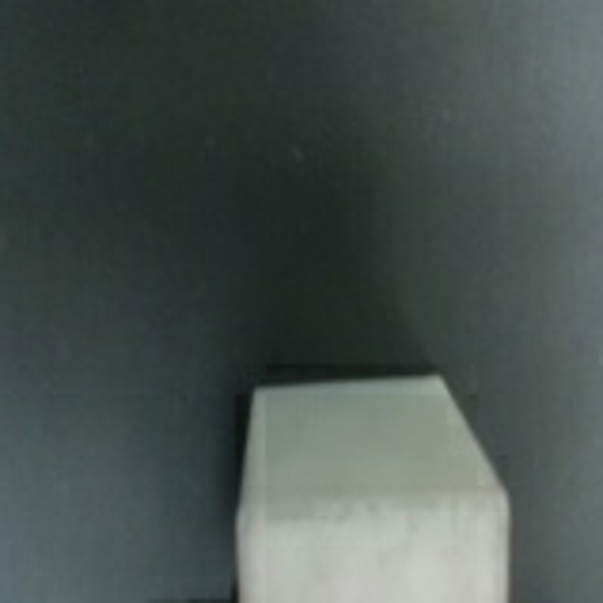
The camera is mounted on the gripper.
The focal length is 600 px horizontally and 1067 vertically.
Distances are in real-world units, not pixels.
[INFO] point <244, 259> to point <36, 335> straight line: 3.1 centimetres
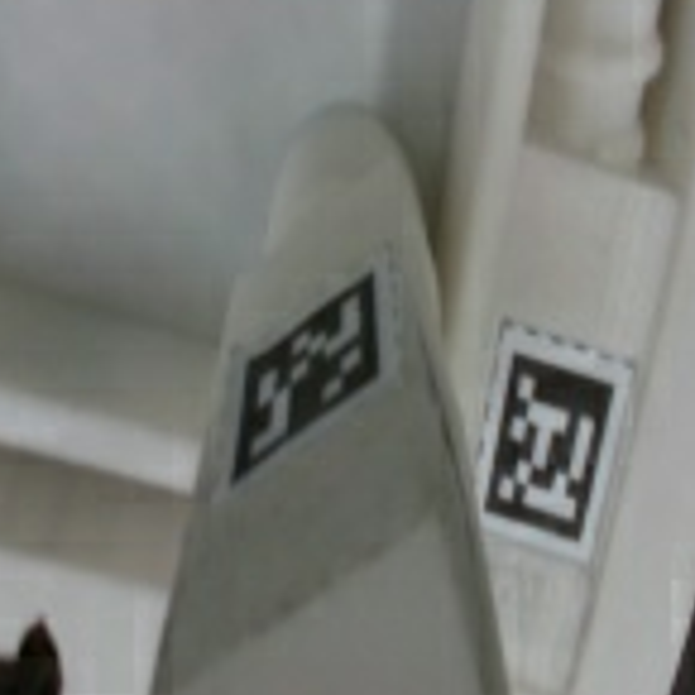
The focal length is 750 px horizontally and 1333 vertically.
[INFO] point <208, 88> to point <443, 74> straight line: 4.7 centimetres
